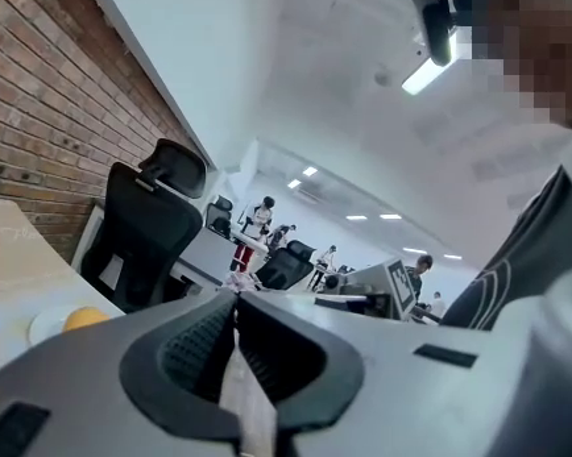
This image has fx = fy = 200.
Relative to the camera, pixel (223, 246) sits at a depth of 160.8 cm.
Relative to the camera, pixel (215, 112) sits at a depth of 142.2 cm.
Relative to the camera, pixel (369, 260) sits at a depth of 612.0 cm.
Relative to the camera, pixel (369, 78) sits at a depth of 208.3 cm.
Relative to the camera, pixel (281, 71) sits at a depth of 245.8 cm.
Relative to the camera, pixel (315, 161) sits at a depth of 276.4 cm.
